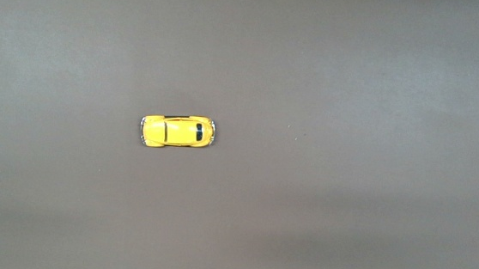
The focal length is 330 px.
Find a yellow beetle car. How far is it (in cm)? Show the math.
Location: (160, 131)
Edge pixels: (141, 131), (215, 131)
Size in pixels = 215 - 141 = 74 px
Actual size ≈ 11.3 cm
Depth = focal length * actual size / size in pixels = 330 * 11.3 / 74 = 50.4 cm
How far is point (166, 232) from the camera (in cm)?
55.6
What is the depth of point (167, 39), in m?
0.503
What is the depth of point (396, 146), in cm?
53.4
